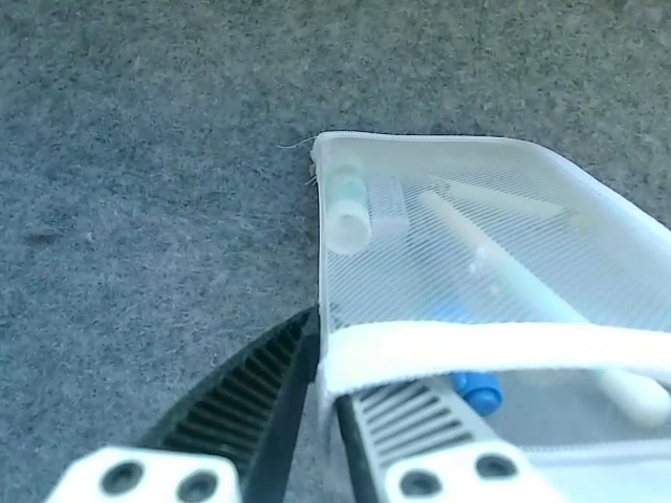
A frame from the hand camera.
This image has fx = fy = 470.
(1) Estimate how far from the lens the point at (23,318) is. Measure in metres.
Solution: Around 0.274 m.
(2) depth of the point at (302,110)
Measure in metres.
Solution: Around 0.290 m.
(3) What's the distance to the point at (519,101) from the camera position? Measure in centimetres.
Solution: Around 28.8 cm.
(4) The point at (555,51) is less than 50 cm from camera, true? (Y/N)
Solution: Y.
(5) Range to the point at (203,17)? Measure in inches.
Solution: Around 11.8 in.
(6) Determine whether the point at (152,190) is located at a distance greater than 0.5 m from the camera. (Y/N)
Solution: N.
